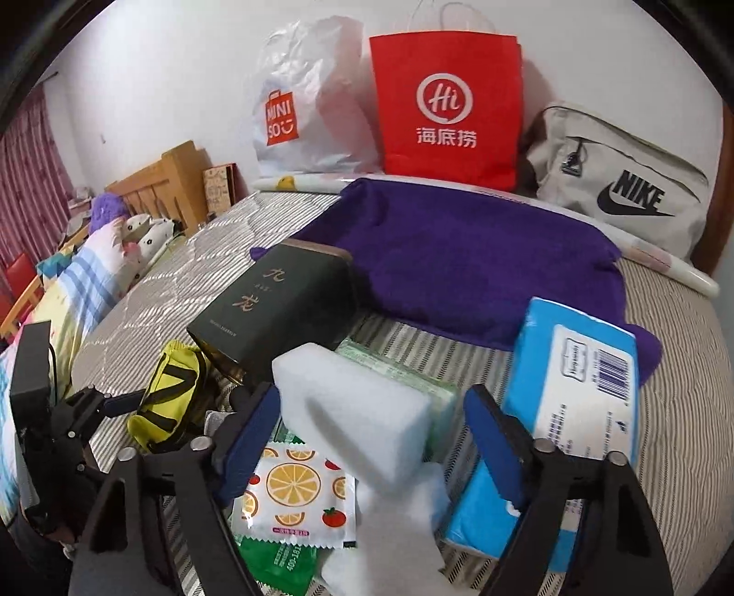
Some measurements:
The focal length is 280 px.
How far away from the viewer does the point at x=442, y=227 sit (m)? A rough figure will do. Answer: The point at x=442, y=227 sits about 0.33 m away.
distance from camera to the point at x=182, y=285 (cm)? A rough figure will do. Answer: Its depth is about 32 cm.
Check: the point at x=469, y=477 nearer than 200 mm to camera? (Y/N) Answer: Y
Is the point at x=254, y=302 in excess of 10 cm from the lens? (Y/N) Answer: Y
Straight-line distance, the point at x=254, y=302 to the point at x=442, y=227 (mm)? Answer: I get 247 mm.
